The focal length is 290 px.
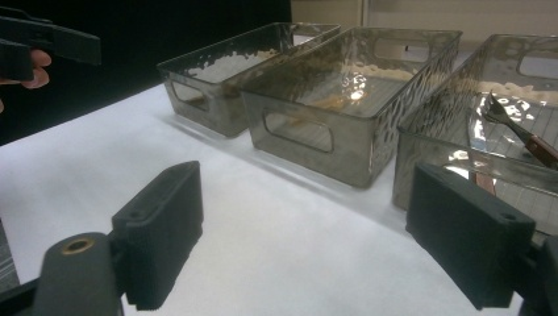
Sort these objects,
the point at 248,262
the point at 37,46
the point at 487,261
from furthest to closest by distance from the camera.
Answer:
the point at 37,46 → the point at 248,262 → the point at 487,261

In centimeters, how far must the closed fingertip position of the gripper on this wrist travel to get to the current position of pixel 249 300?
12.6

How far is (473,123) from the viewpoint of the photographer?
12.88 inches

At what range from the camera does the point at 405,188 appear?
22.5 cm

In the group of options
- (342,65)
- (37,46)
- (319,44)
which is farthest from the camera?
(342,65)

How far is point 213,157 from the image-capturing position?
0.343 meters

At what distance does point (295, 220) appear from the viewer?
0.248 m

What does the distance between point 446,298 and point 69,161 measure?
443mm

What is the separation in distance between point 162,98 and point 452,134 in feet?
1.487

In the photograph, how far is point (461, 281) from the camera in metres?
0.078

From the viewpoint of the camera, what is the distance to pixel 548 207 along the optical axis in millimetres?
217

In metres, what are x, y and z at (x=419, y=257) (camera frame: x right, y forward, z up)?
(0.102, 0.205, -0.071)

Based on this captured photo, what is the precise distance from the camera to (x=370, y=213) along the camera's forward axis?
243mm

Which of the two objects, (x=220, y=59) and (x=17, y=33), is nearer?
(x=17, y=33)

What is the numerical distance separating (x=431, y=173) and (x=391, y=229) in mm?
154

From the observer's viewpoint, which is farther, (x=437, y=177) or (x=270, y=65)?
(x=270, y=65)

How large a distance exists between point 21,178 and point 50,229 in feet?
0.451

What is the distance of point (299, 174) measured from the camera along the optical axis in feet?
0.972

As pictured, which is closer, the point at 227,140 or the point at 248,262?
the point at 248,262

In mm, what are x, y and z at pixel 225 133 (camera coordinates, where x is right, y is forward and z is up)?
(-67, 370, 33)

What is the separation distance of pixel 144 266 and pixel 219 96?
11.43 inches

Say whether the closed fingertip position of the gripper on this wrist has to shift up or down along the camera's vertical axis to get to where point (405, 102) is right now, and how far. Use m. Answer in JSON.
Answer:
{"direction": "up", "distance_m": 0.062}

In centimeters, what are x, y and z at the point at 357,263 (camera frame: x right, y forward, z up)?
(5.8, 20.7, -7.6)

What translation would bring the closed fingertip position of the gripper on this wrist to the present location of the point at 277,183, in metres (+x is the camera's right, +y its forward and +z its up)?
(-0.010, 0.178, -0.017)

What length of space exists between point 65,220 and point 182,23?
3.226ft

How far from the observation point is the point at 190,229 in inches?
3.38

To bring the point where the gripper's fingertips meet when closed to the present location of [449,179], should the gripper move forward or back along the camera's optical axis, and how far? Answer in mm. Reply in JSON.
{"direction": "back", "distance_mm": 27}
